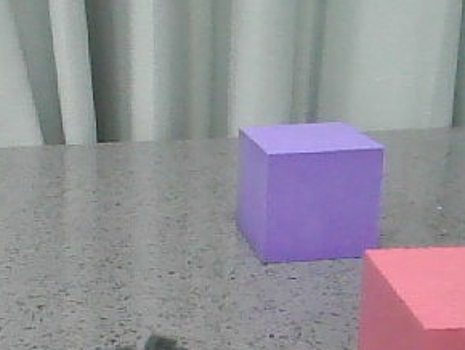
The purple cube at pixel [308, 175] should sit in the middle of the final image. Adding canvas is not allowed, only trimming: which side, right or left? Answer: left
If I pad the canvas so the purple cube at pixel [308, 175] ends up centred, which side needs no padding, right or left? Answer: left
